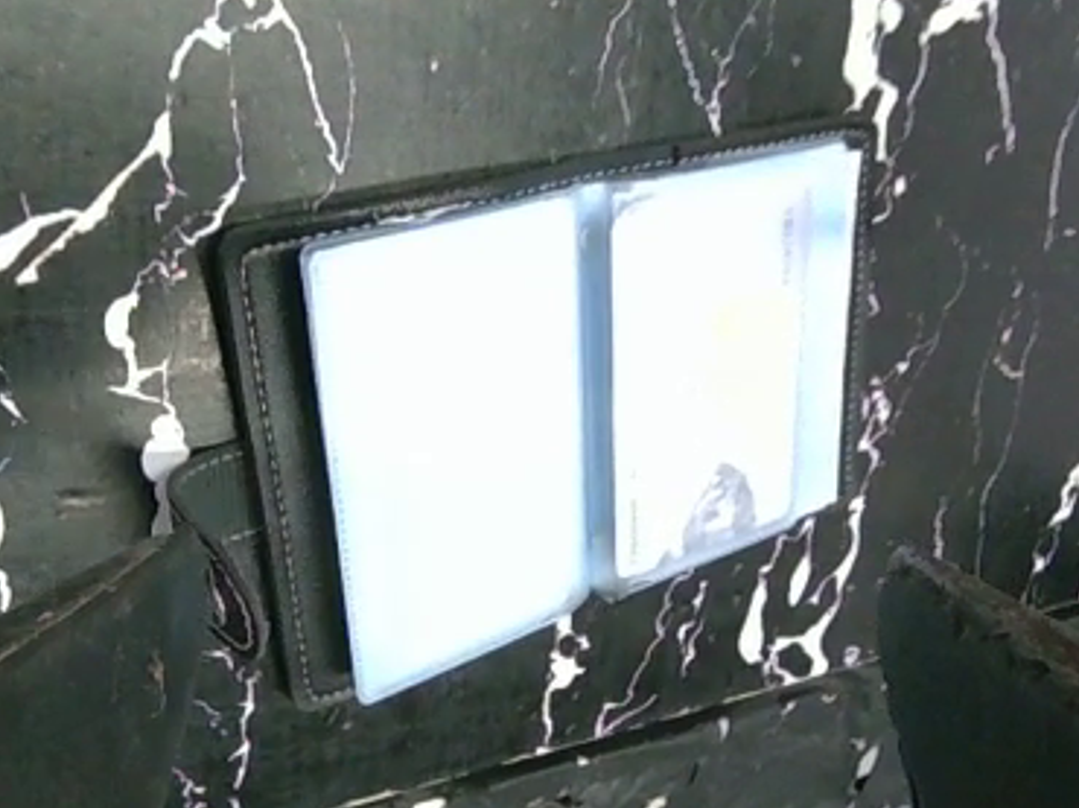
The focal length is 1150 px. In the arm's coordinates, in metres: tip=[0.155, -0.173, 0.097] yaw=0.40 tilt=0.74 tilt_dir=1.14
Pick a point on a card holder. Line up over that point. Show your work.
Card holder: pixel (275, 261)
Spot straight below the gripper: (314, 383)
Gap right in the picture ≈ -0.002 m
Gap up in the picture ≈ 0.021 m
Picture right, in the arm's axes = (cos(yaw), sin(yaw)) = (cos(0.40), sin(0.40)) = (0.921, 0.389)
Picture up, in the arm's axes = (-sin(yaw), cos(yaw)) = (-0.389, 0.921)
Move = gap right · picture right + gap up · picture up = -0.002 · (0.921, 0.389) + 0.021 · (-0.389, 0.921) = (-0.010, 0.019) m
New position = tip + move = (0.155, -0.173) + (-0.010, 0.019) = (0.145, -0.154) m
Length of the move = √((-0.010)² + 0.019²) = 0.021 m
Lined up to begin with (within 0.02 m)? 0.021 ≥ 0.02, so no
